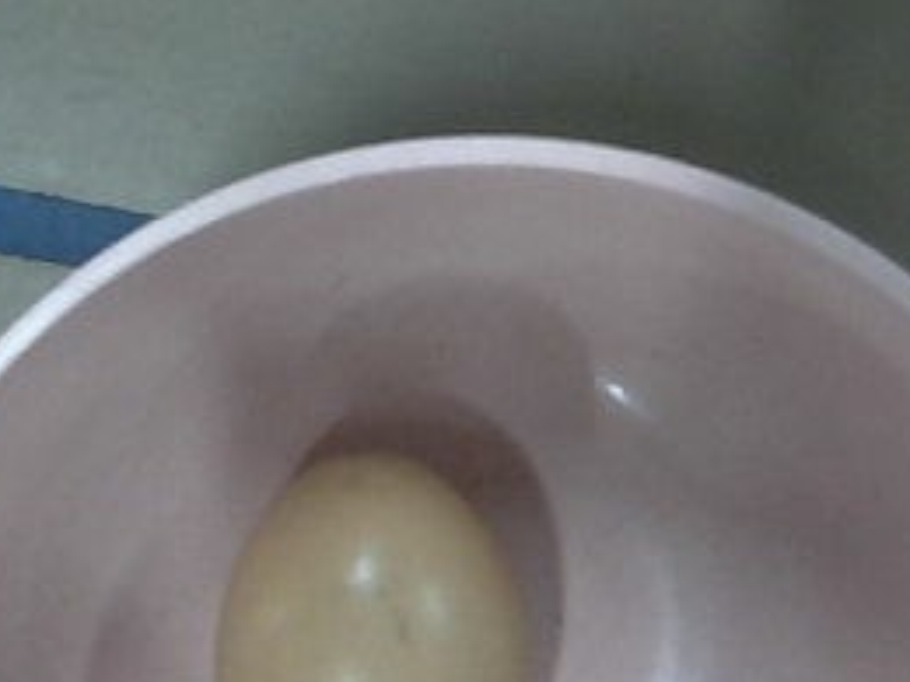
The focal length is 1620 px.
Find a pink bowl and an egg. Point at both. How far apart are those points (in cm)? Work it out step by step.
Pink bowl: pixel (813, 547), depth ~ 22.3 cm
Egg: pixel (372, 610), depth ~ 20.7 cm
Difference in the image plane ~ 6.0 cm
Depth difference = 22.3 - 20.7 = 1.6 cm
Total distance = sqrt(difference in the image plane**2 + depth difference**2) = sqrt(6.0**2 + 1.6**2) = 6.2 cm
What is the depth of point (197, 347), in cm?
21.7
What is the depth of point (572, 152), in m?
0.176
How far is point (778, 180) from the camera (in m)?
0.243
